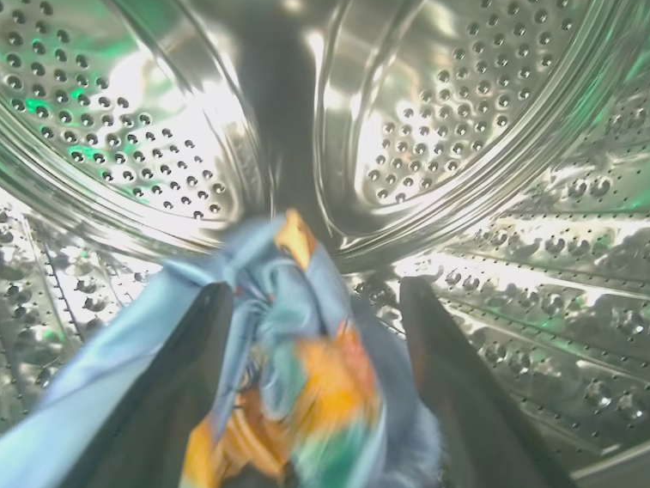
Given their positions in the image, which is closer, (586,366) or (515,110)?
(586,366)

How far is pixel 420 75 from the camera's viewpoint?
311 millimetres

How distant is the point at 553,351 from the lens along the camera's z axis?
10.11 inches

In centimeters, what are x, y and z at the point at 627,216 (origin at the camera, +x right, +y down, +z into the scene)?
(19.0, -1.7, 26.0)

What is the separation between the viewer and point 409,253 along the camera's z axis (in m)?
0.38

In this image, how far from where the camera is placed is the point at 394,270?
37.6cm

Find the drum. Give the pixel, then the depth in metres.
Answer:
(36,88), 0.304 metres

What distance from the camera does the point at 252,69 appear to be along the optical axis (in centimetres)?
28.3

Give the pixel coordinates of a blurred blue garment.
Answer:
(294, 362)

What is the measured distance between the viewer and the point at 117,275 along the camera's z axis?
1.117 ft

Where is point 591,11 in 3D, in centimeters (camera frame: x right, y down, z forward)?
(18.9, -16.4, 28.1)

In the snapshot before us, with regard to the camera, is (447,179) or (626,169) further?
(447,179)

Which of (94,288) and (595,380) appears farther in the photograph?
(94,288)

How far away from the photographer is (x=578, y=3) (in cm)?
28.1

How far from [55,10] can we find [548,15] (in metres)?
0.34

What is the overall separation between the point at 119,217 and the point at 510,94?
0.34 m

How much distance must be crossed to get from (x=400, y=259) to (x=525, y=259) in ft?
0.35

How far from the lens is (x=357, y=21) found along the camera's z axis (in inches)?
10.76

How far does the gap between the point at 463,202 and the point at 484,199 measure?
0.058 ft
